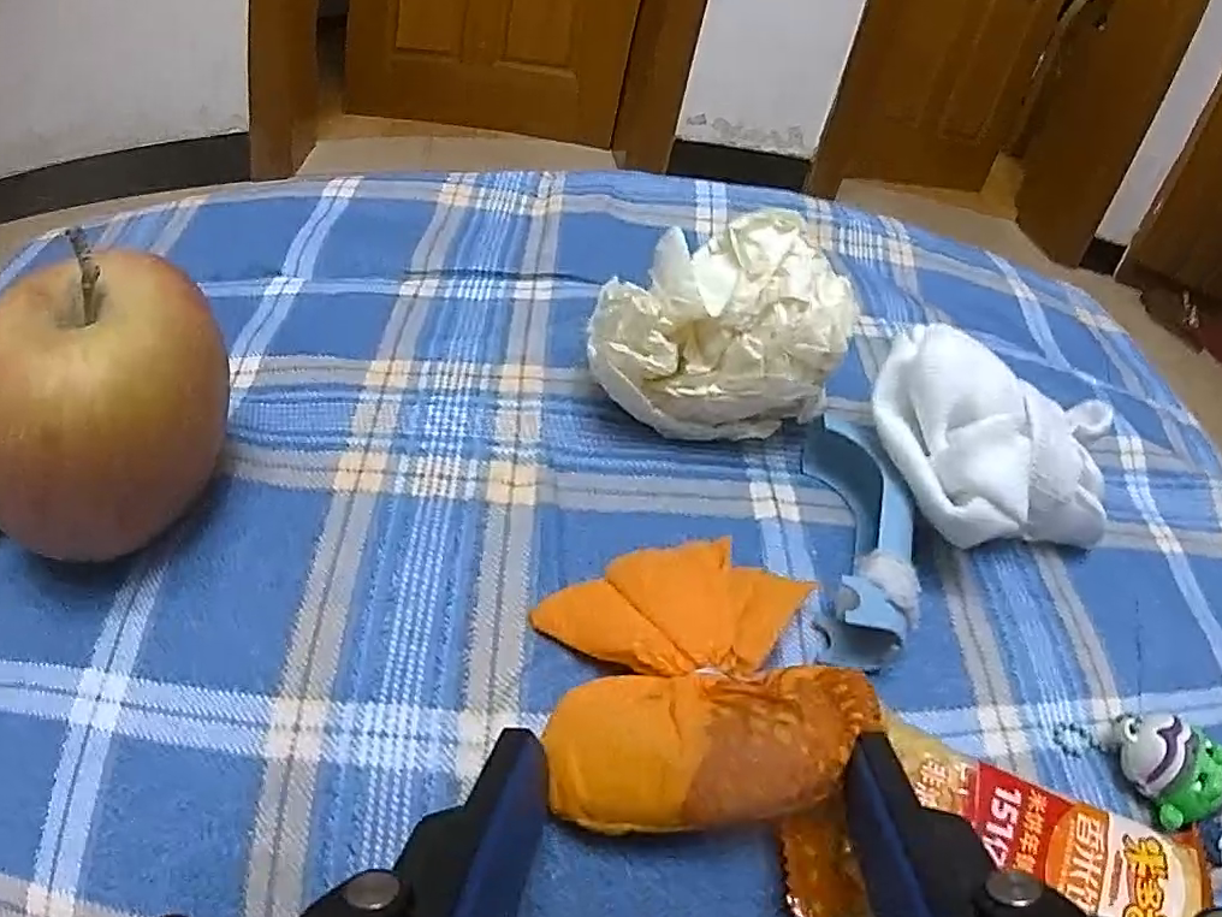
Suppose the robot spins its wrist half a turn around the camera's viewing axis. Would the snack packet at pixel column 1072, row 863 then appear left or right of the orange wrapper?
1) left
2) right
1) left

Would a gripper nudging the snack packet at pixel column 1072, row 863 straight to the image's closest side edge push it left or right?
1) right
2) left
1) right

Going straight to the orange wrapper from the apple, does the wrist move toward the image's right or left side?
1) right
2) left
1) right

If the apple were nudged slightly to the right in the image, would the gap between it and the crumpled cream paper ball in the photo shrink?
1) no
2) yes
2) yes

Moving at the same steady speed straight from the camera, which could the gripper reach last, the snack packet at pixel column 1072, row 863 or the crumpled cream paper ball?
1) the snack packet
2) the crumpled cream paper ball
2) the crumpled cream paper ball

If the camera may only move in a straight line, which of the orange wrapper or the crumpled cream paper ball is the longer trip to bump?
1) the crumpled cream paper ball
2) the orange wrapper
1) the crumpled cream paper ball

